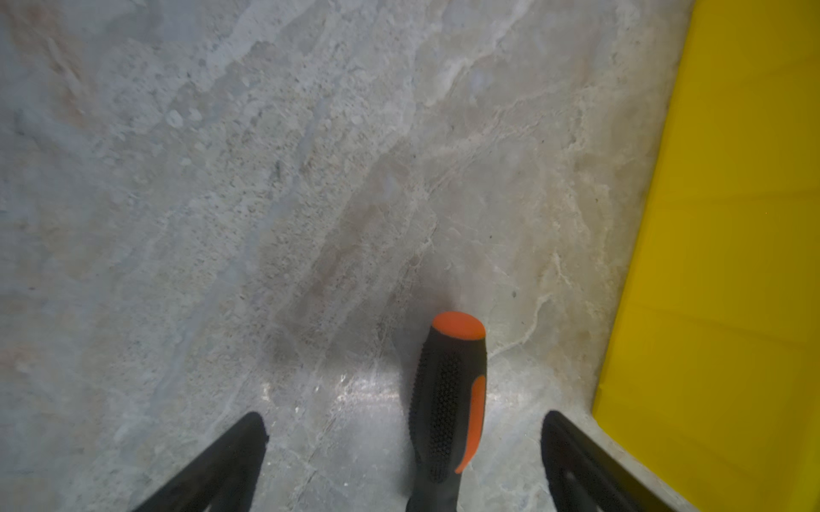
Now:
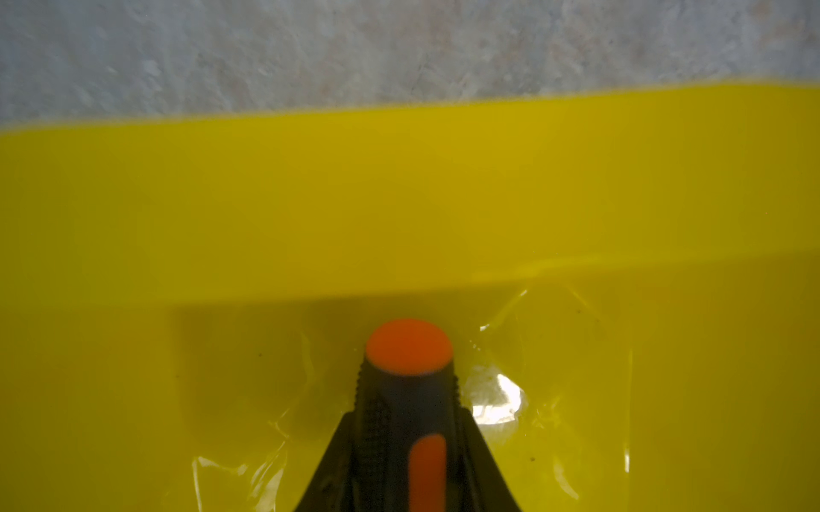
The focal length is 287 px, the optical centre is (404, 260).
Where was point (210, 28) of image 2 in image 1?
out of view
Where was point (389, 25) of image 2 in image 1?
out of view
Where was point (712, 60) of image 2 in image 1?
out of view
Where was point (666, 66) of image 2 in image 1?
out of view
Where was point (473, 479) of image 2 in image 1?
on the gripper
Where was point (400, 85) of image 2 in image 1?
out of view
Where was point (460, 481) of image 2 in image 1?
on the gripper
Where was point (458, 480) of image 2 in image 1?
on the gripper
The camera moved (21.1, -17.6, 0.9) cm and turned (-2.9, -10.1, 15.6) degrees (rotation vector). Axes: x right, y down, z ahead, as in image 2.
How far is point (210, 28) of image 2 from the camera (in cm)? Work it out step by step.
Same point in image 1: out of view, so can't triangulate
Estimated depth ≈ 9.5 cm
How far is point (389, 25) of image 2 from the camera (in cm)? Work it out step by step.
Same point in image 1: out of view, so can't triangulate
Estimated depth ≈ 9.6 cm
